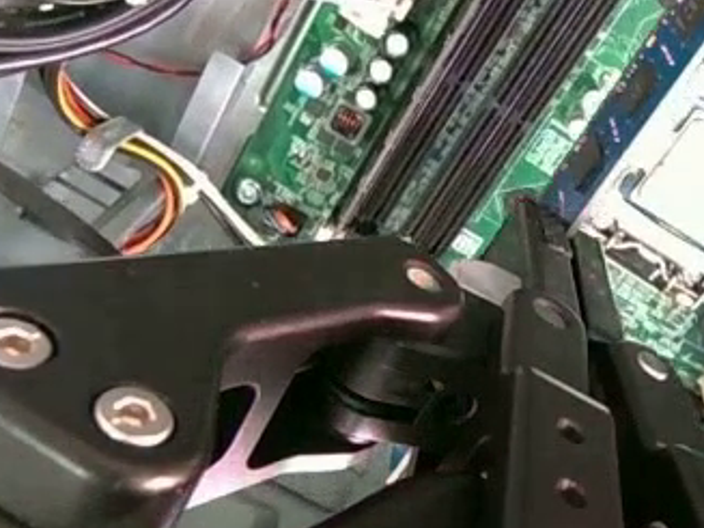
Comparing the surface at (95, 95) with the surface at (513, 149), the object at greater depth is the surface at (95, 95).
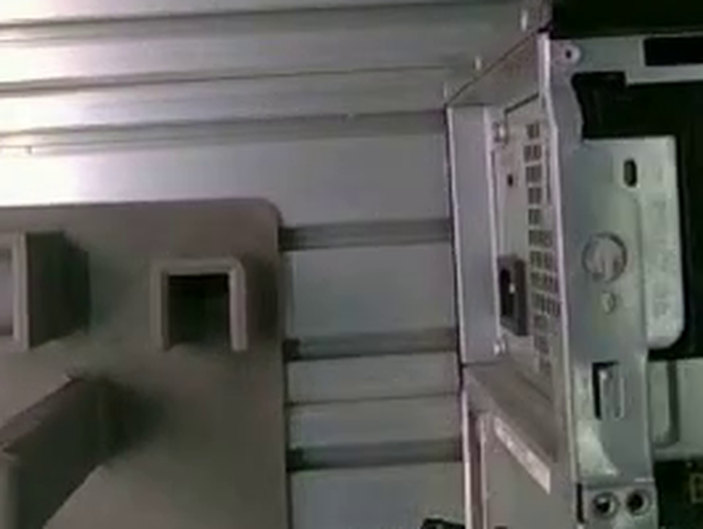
Comparing the surface at (503, 51) with the surface at (506, 202), the object at greater depth is the surface at (506, 202).
